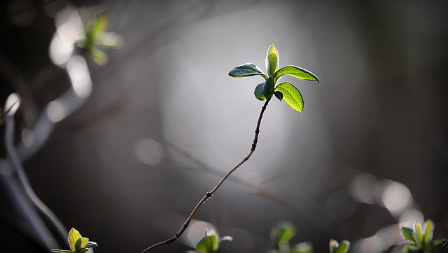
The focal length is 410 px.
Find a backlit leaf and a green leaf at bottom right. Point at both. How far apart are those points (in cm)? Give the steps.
Backlit leaf: pixel (295, 73), depth: about 25.7 cm
Green leaf at bottom right: pixel (291, 95), depth: about 25.8 cm
Difference across the image: about 1.4 cm
Depth difference = 25.8 - 25.7 = 0.1 cm
Total distance = sqrt(difference across the image^2 + depth difference^2) = sqrt(1.4^2 + 0.1^2) = 1.4 cm
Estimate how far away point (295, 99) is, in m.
0.258
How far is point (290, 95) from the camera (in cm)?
25.8
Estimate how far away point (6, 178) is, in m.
0.386
